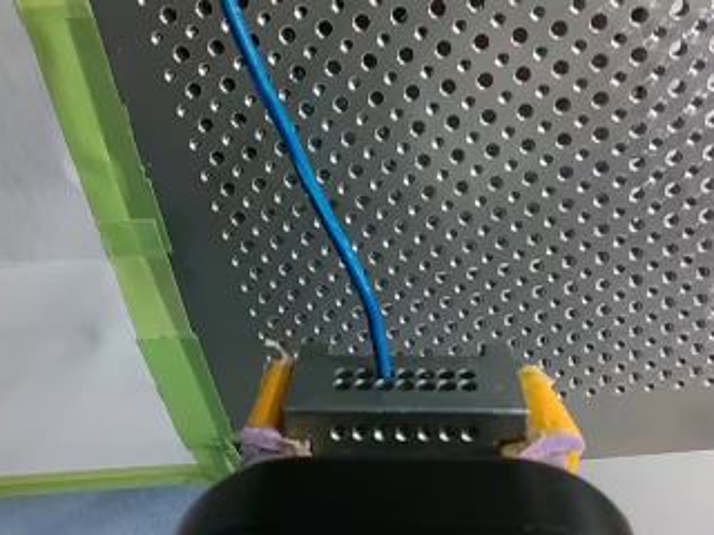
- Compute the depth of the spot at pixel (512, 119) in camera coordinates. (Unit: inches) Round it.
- I'd say 15 in.
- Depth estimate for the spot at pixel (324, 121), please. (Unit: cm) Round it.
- Roughly 39 cm.
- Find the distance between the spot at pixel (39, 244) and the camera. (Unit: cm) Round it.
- Roughly 46 cm.
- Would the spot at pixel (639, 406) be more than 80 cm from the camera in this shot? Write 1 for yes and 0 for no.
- 0
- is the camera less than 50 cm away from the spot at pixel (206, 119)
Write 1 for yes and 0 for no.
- 1
